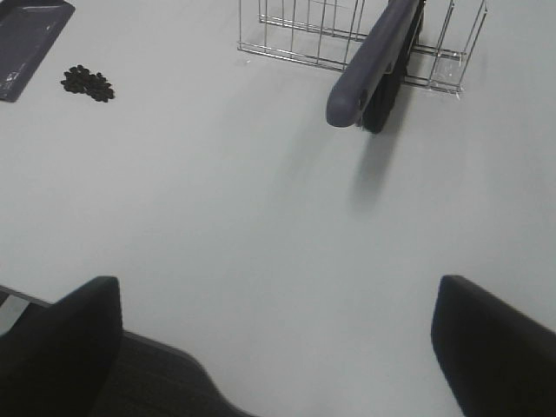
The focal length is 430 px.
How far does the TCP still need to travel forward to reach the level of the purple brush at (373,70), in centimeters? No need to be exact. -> The purple brush at (373,70) is 27cm ahead.
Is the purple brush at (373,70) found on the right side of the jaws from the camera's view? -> Yes.
